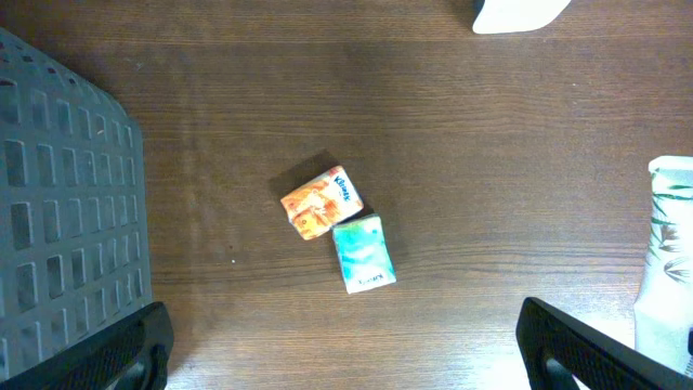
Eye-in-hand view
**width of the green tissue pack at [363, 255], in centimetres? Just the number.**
5.2

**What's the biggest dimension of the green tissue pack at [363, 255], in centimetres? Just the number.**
7.6

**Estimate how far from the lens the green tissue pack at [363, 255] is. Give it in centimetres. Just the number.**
37.1

